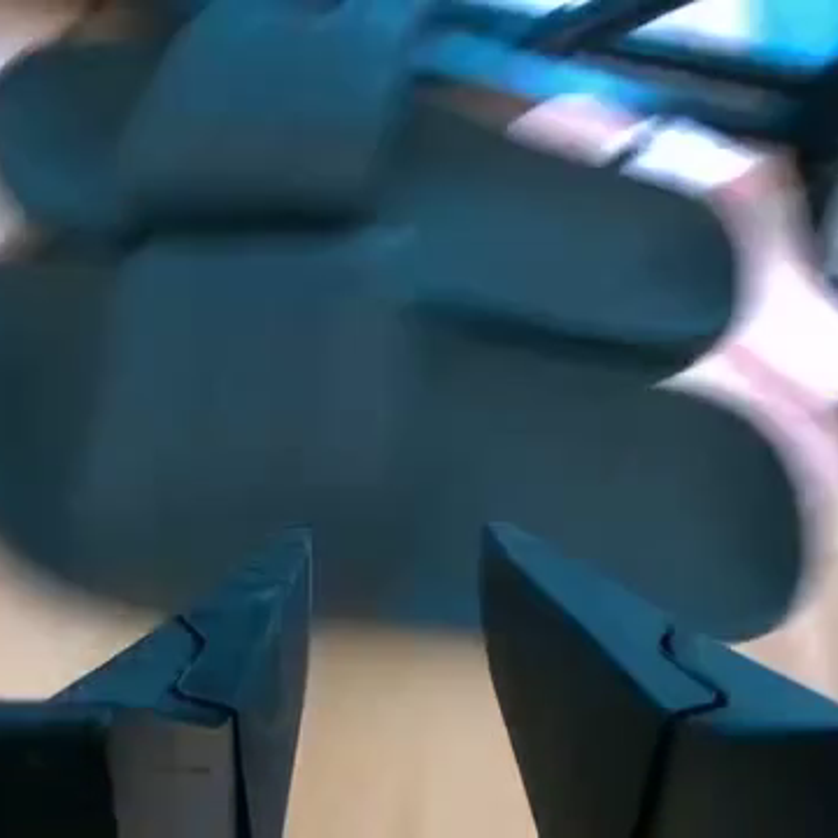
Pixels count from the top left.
The textured footbed seen at x=543, y=236: how far in front of the fingers, along the direction the hand points, in centimeters? -> 13.9
How should the TCP move vertically in its camera image, up or down, to point straight at the textured footbed seen at x=543, y=236? -> up
The textured footbed seen at x=543, y=236, left of the hand or right of it? -> right
